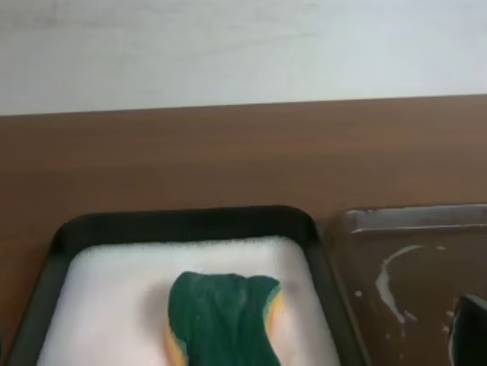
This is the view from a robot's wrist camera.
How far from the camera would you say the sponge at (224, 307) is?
27.4 cm.

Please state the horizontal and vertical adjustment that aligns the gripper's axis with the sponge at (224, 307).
Left: 0.2 cm; down: 12.6 cm.

